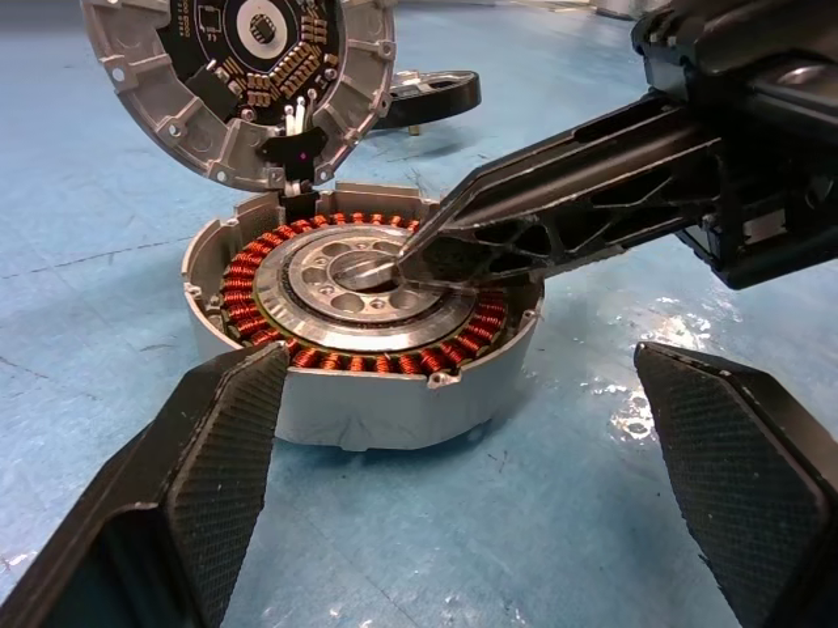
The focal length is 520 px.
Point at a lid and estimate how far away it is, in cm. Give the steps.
Pixel: (259, 92)
Edges: (118, 95), (389, 95)
Apparent size = 389 − 118 = 271 px
Physical size ≈ 8.2 cm
Distance from the camera = focal length × physical size / apparent size = 520 × 8.2 / 271 = 15.7 cm
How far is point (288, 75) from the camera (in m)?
0.15
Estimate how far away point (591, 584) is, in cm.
11.4
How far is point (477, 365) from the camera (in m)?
0.11
